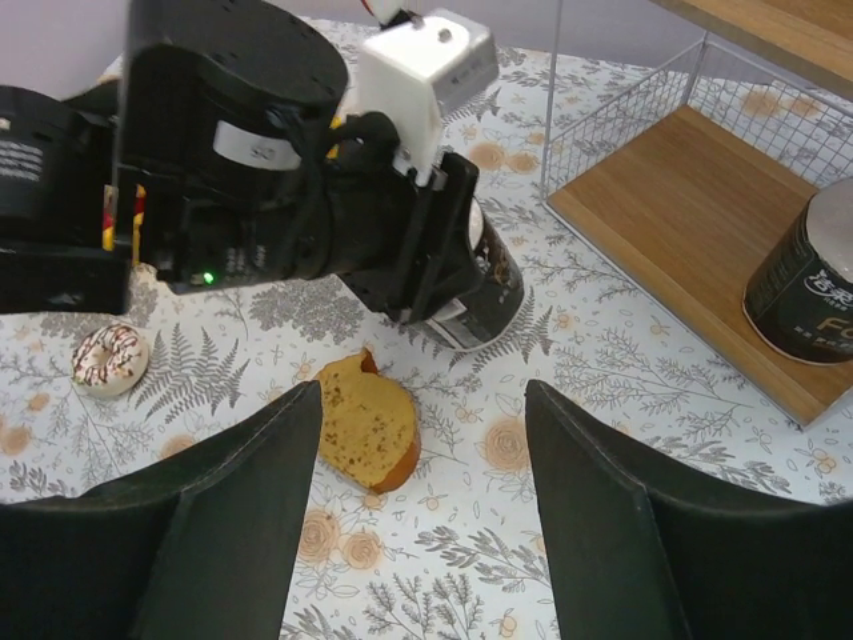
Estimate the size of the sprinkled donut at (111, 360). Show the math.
True span ≈ 6.7 cm
Edge pixels: (83, 387), (138, 333)
Span in the image = √((138 - 83)² + (387 - 333)²) = 77 px
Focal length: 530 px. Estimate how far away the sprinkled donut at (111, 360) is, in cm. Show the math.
Distance from the camera = focal length · true span / span in the image = 530 · 6.7 / 77 = 46.1 cm
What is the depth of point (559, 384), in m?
0.438
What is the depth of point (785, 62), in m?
0.241
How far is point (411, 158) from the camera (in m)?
0.256
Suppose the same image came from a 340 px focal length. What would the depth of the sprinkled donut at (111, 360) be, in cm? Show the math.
Distance from the camera = focal length · true span / span in the image = 340 · 6.7 / 77 = 29.6 cm
